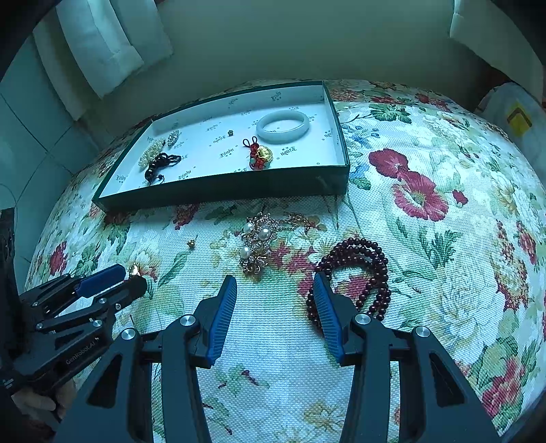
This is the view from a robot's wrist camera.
Input: Camera-to-pixel (174, 82) range? In inches, please. A rough figure will do.
Output: 18 in.
Input: how far away is pixel (405, 192) from the camera in this shot
In inches, please. A rough figure will do.
Output: 7 in.
Input: From this vantage point, how far off is pixel (284, 356)? In inches, please. A rough figure will do.
Output: 5 in.
Input: Distance from camera to pixel (231, 110): does it exceed 20 in?
Output: No.
Input: Please tell me the depth of pixel (288, 101) as seen from the camera. In inches, please. A rough figure will do.
Output: 11 in.
Input: Which is farther out, pixel (198, 219) or pixel (357, 358)?
Output: Pixel (198, 219).
